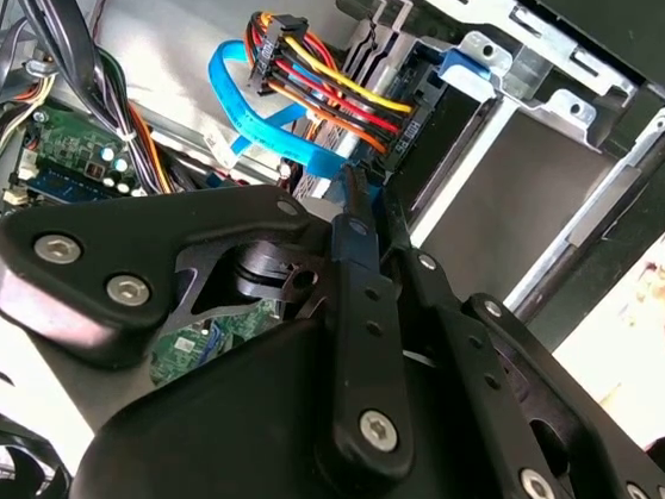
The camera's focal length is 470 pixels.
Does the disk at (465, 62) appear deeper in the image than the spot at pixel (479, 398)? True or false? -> True.
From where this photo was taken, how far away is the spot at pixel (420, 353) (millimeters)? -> Roughly 104 mm.
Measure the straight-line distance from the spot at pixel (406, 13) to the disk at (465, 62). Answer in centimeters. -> Roughly 4.3 cm.
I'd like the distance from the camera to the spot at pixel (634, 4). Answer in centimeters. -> Roughly 12.1 cm.
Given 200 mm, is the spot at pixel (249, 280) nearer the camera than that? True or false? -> True.
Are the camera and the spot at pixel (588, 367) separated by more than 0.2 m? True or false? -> True.
